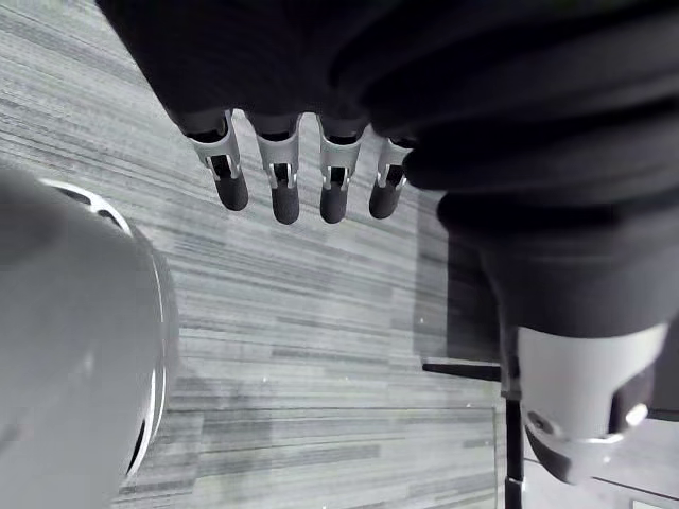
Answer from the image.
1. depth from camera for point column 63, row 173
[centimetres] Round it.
50 cm from the camera.
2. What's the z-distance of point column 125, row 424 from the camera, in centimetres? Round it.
The camera is 13 cm from point column 125, row 424.
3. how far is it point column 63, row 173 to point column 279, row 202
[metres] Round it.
About 0.52 m apart.
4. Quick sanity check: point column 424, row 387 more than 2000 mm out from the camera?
nope
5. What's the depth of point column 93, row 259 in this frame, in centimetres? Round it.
Looks like 13 cm.
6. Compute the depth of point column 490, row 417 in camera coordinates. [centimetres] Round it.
Depth: 94 cm.
